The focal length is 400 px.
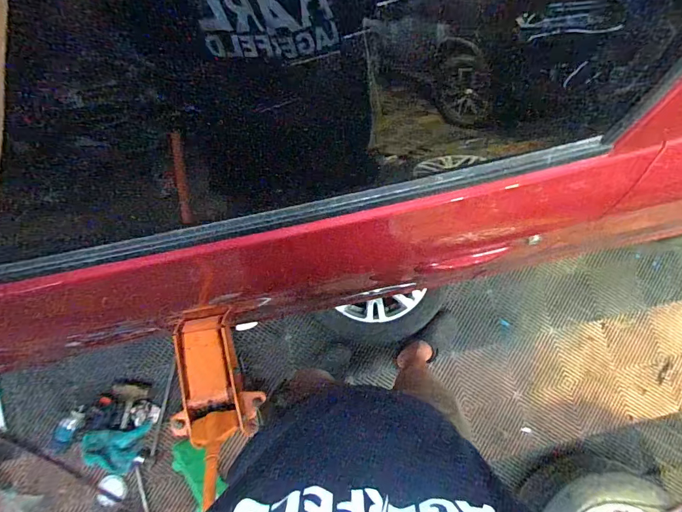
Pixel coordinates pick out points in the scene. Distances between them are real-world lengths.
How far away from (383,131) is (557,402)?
145.9 cm

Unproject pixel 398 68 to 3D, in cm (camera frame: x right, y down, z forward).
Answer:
(7.5, -24.2, 51.8)

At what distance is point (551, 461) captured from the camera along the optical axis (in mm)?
1458

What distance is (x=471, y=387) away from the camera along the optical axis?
1549 mm

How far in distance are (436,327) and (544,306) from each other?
0.446m

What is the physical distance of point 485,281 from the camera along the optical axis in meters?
1.584

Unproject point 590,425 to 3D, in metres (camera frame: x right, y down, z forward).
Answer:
(0.951, 0.646, 1.534)

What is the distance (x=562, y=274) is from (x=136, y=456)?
175.6cm

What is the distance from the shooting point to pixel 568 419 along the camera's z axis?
1539mm

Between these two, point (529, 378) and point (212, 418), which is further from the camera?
point (529, 378)

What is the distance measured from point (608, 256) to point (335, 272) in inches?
42.23

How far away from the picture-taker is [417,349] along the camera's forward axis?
4.725ft

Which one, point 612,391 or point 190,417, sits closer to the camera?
point 190,417

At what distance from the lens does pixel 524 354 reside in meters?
1.584

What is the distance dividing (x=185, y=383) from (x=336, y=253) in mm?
687

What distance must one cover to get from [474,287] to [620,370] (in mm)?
661

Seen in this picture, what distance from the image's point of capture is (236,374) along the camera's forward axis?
144.8 cm

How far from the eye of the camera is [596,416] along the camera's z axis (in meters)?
1.545

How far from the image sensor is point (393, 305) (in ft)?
4.558

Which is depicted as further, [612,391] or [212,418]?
[612,391]

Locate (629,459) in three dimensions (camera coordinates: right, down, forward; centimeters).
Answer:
(103.2, 73.0, 143.7)
